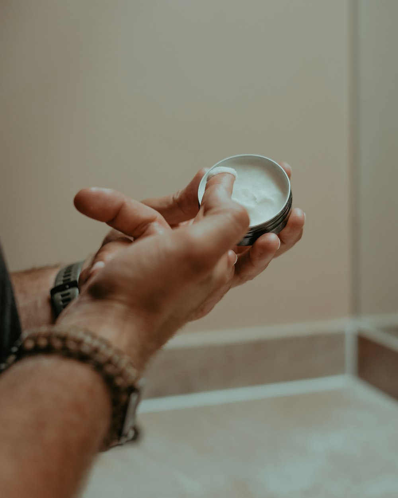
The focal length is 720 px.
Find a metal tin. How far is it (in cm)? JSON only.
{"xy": [269, 165], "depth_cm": 53.6}
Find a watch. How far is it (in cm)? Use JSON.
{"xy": [65, 287], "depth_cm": 54.7}
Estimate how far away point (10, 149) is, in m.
0.812
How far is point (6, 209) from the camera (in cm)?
82.0
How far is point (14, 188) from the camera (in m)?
0.819
